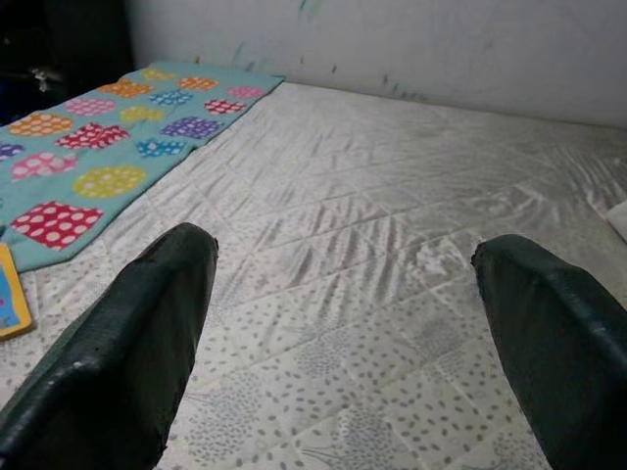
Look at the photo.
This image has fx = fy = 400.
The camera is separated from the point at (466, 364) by 49.5cm.
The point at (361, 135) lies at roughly 108.2cm from the camera.
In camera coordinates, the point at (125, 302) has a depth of 6.2cm.
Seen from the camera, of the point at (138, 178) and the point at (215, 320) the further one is the point at (138, 178).
